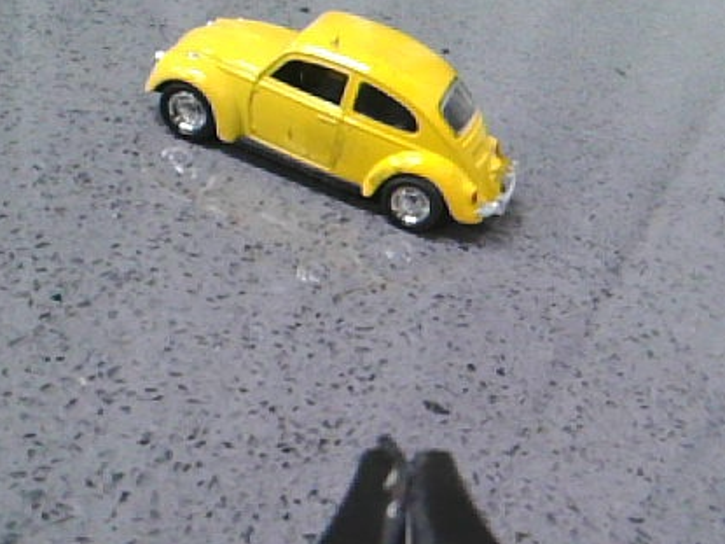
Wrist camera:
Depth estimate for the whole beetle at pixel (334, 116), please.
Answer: About 23.7 cm.
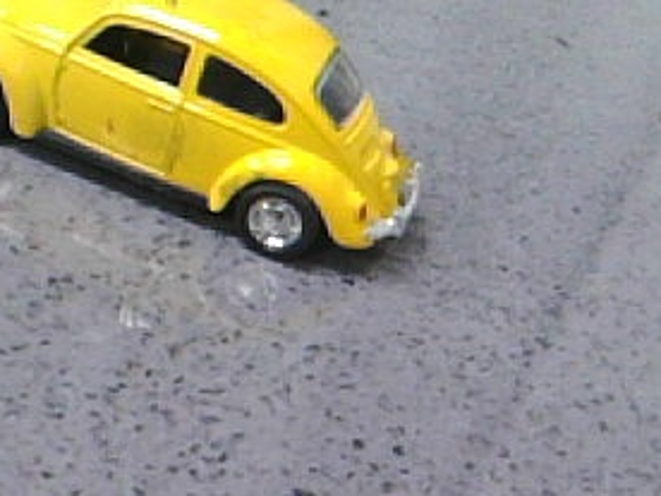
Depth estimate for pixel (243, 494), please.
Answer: About 19.0 cm.
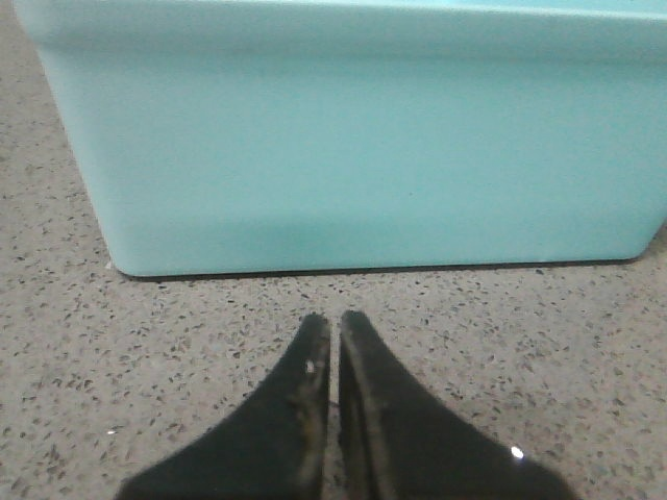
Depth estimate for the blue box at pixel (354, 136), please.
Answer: About 16.2 cm.
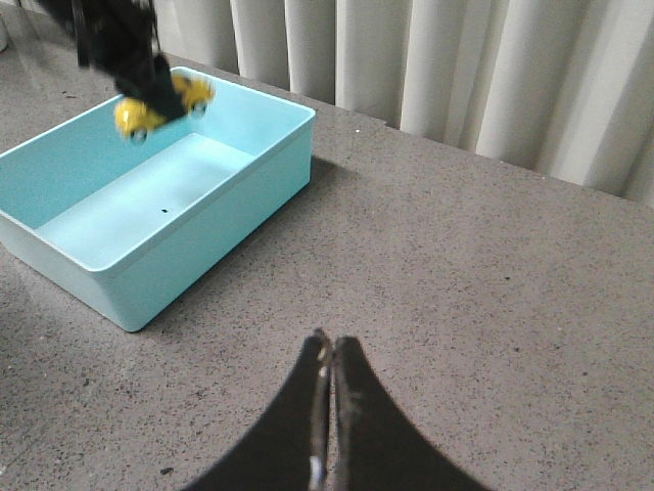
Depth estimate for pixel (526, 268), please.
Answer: About 54.5 cm.
